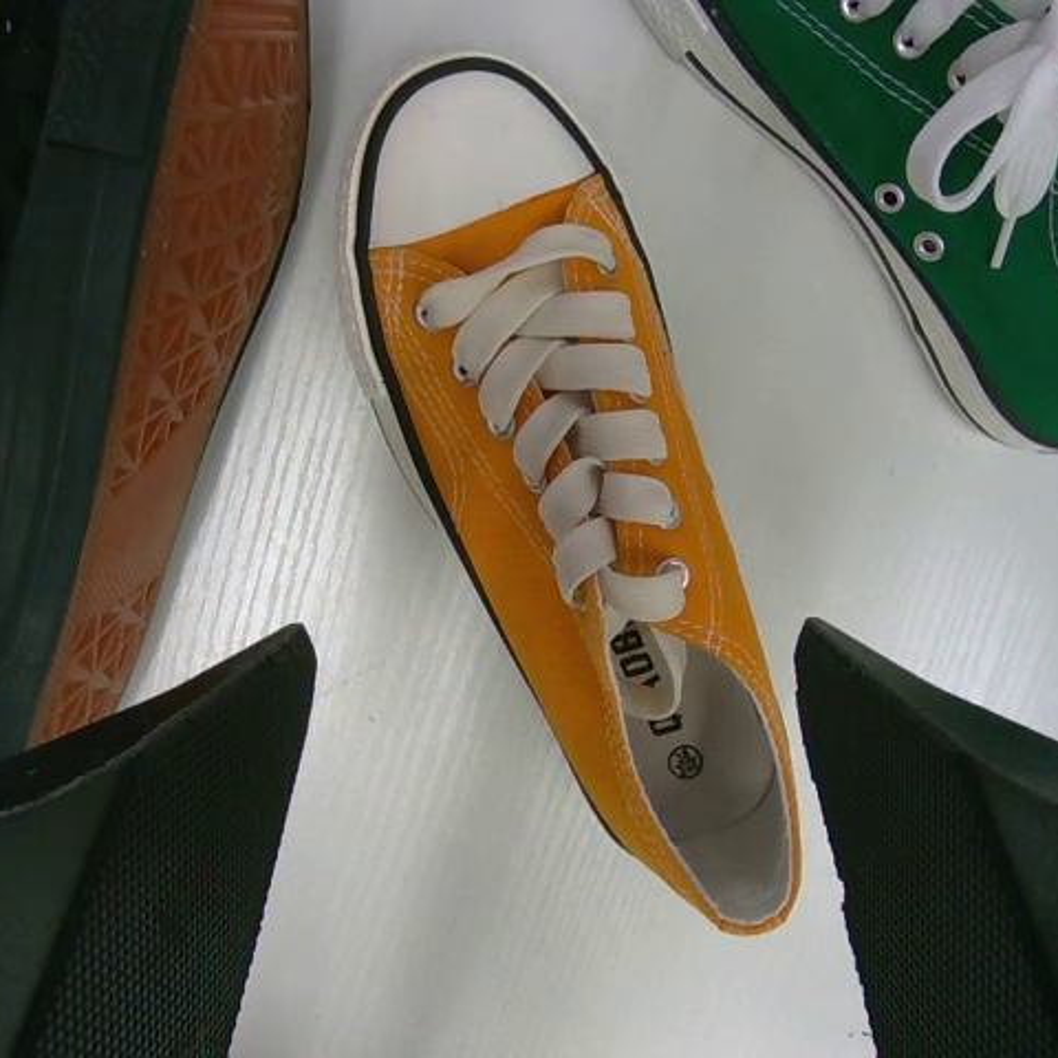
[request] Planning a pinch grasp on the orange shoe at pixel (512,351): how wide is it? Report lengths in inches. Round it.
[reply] 3 in.
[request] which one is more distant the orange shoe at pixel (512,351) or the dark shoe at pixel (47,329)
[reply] The orange shoe.
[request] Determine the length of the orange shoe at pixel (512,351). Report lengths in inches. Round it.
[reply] 9 in.
